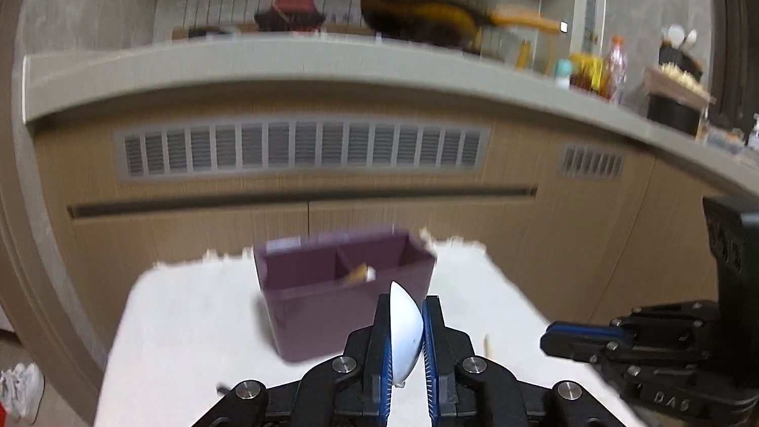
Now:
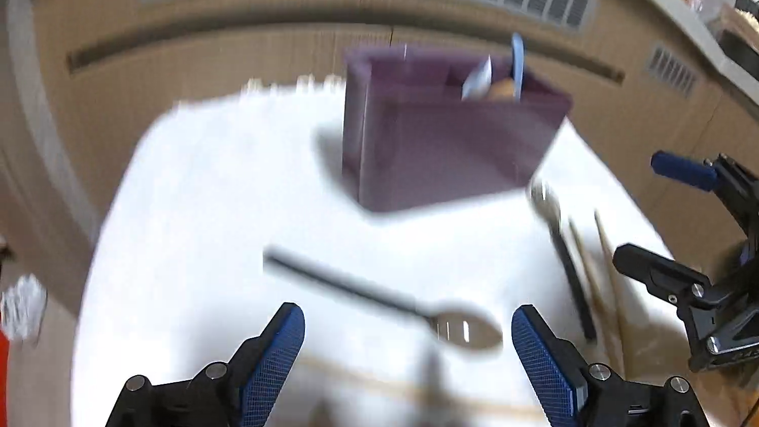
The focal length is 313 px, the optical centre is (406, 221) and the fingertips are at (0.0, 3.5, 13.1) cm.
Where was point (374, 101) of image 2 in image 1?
[268, 292]
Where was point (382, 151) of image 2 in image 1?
[279, 317]
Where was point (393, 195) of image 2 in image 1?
[296, 348]
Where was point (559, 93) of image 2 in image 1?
[429, 255]
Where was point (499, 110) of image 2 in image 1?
[360, 288]
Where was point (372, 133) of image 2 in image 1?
[272, 309]
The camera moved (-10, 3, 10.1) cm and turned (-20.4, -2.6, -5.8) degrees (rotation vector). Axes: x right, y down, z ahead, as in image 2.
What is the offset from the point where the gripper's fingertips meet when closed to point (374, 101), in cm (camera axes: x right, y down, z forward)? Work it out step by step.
Same point in image 1: (268, 292)
Lens distortion: too large to triangulate
Depth ≈ 17.1 cm
Right of the camera ≈ -1.9 cm
Down from the camera ≈ -6.9 cm
From the fingertips = (right, down, depth) − fingertips = (-1.9, -6.9, 17.1) − (0.0, 3.5, 13.1) = (-1.9, -10.4, 4.0) cm
Between the fingers? no
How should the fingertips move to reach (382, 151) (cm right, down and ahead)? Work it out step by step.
Same point in image 1: (279, 317)
Lens distortion: too large to triangulate
Depth ≈ 19.4 cm
Right of the camera = (x − centre x) × depth / focal length = (382 − 406) × 19.4 / 313 = -1.5 cm
Down from the camera = (y − centre y) × depth / focal length = (151 − 221) × 19.4 / 313 = -4.3 cm
From the fingertips = (right, down, depth) − fingertips = (-1.5, -4.3, 19.4) − (0.0, 3.5, 13.1) = (-1.5, -7.8, 6.3) cm
Between the fingers? no
